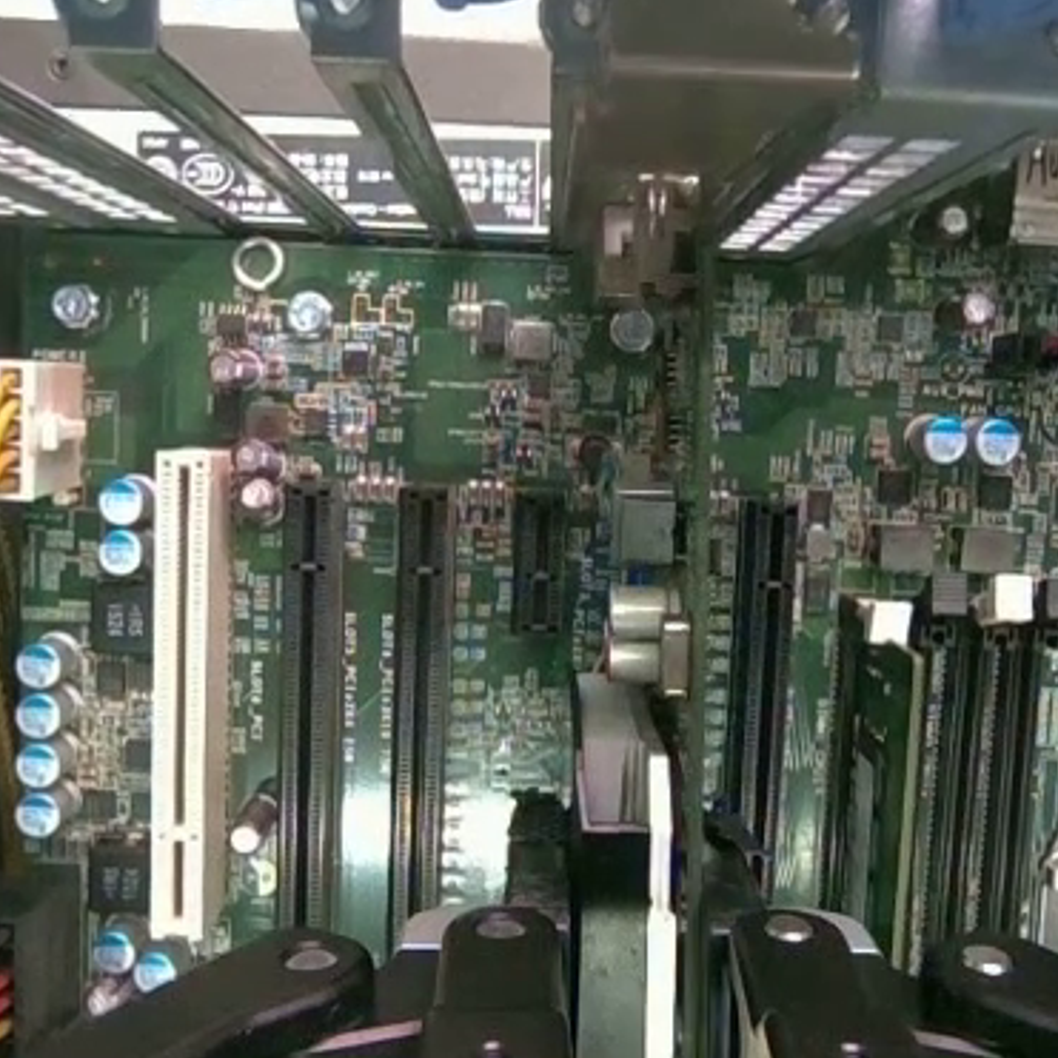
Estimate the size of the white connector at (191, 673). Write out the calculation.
Real span ≈ 8.6 cm
Edges: (188, 936), (194, 449)
Span in the image = sqrt((194 - 188)^2 + (936 - 449)^2) = 487 px
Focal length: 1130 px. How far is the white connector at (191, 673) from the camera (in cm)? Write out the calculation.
Distance = focal length * real span / span in the image = 1130 * 8.6 / 487 = 20.0 cm
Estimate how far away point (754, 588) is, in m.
0.203
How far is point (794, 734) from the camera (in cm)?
20.9
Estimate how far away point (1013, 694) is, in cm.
20.6
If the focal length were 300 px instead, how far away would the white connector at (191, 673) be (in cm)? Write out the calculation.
Distance = focal length * real span / span in the image = 300 * 8.6 / 487 = 5.3 cm
